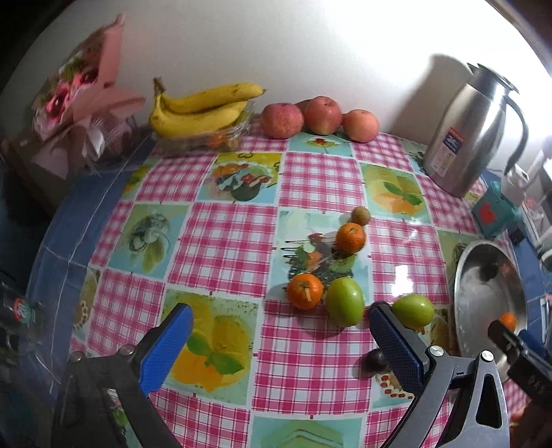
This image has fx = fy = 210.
what is the distance from camera to pixel (301, 233) minus the distance to pixel (241, 301)
1. 18.7 centimeters 2. 4.1 centimeters 3. 8.7 centimeters
2. 4.1 centimeters
Pixel (360, 128) — depth?
1. 33.2 centimeters 2. 19.3 centimeters
1. 33.2 centimeters
How far is pixel (136, 317) from where the picture was taken?
1. 20.6 centimeters 2. 2.1 centimeters 3. 9.7 centimeters 4. 4.6 centimeters
1. 20.6 centimeters
Does pixel (370, 77) sit beyond the 70 centimeters mark from the camera?
1. Yes 2. No
2. No
How far are pixel (370, 77) and pixel (360, 128) from each other?
1. 12.3 centimeters 2. 1.7 centimeters 3. 3.3 centimeters 4. 6.4 centimeters
1. 12.3 centimeters
How far are pixel (136, 317) and pixel (260, 219) from each other?
1. 34.5 centimeters 2. 20.7 centimeters
2. 20.7 centimeters
Measure pixel (241, 301) to pixel (301, 233), straight line.
1. 10.9 centimeters 2. 18.5 centimeters
1. 10.9 centimeters
What's the distance to pixel (116, 136) from the camera position?
1. 7.7 centimeters 2. 4.1 centimeters 3. 27.6 centimeters 4. 14.6 centimeters
3. 27.6 centimeters
